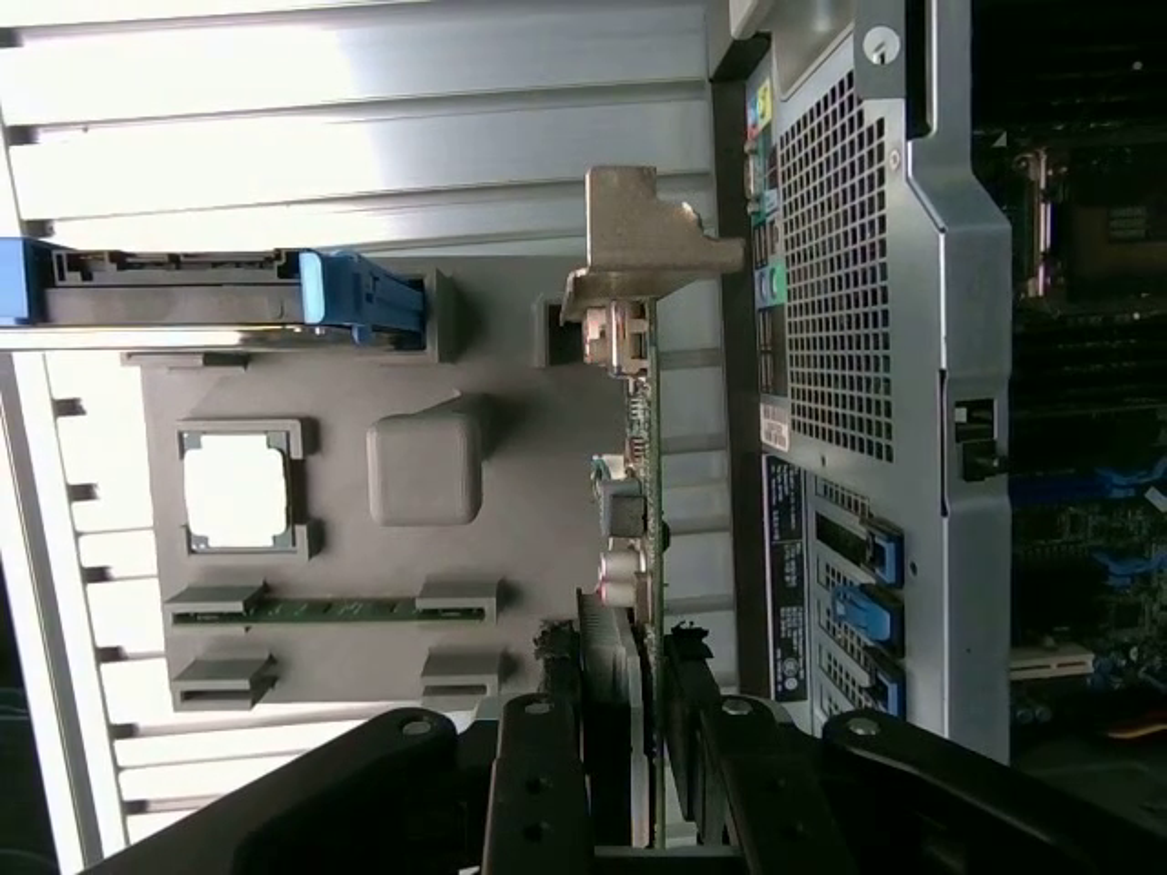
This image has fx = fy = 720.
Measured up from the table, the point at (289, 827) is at 0.253 m.
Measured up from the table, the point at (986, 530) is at 0.155 m.
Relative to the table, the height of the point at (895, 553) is 0.134 m.
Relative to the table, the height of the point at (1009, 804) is 0.247 m.
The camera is 0.326 m above the table.
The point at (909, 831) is 0.238 m above the table.
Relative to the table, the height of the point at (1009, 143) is 0.000 m.
